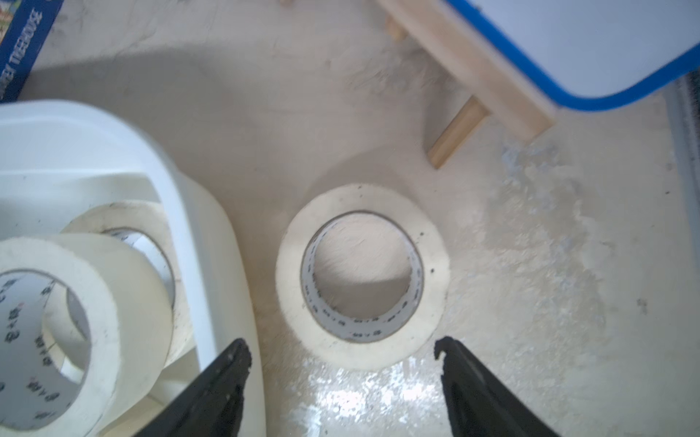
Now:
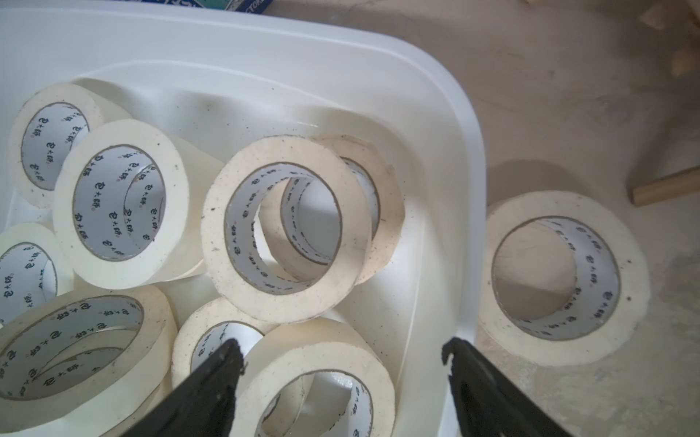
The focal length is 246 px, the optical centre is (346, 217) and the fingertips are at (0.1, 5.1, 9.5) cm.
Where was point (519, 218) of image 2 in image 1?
[313, 228]
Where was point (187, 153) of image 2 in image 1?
out of view
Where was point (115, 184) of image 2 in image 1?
out of view
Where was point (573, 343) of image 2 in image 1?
[397, 335]
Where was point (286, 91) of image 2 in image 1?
[41, 175]
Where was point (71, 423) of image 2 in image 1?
out of view
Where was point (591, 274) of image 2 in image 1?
[410, 252]
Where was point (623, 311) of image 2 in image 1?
[431, 285]
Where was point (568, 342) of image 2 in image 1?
[393, 336]
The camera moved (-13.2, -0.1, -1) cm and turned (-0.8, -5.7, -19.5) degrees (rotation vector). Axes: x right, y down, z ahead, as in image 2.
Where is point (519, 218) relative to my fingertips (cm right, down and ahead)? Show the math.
Same point in image 1: (313, 228)
Lens distortion: small
With the camera's turn undone = (313, 228) rotated by (0.8, 5.7, 19.5) degrees = (336, 217)
Disparity in x = 336 − 519 = -183 px
Pixels from centre = 336 − 346 = -10 px
Depth = (focal length × move right − pixels from centre × move ahead) / disparity = (246 × (-13.2) − (-10) × (-1)) / (-183) = (-3247.2 − 10) / (-183) = -3257.2 / (-183) = 17.8 cm
Right of the camera = (x − centre x) × depth / focal length = (519 − 346) × 17.8 / 246 = 12.5 cm
Down from the camera = (y − centre y) × depth / focal length = (218 − 217) × 17.8 / 246 = 0.1 cm
Offset = (right, down, depth) − fingertips = (12.5, 0.1, 17.8) − (0.1, 5.1, 9.5) = (12.4, -5.0, 8.3) cm
Is that point where the fingertips would close? no
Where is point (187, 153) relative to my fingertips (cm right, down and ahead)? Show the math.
Same point in image 1: out of view, so can't triangulate
Depth ≈ 18.7 cm
Right of the camera ≈ -12.1 cm
Down from the camera ≈ -4.5 cm
Offset = (right, down, depth) − fingertips = (-12.1, -4.5, 18.7) − (0.1, 5.1, 9.5) = (-12.2, -9.6, 9.2) cm
Is that point where the fingertips would close? no
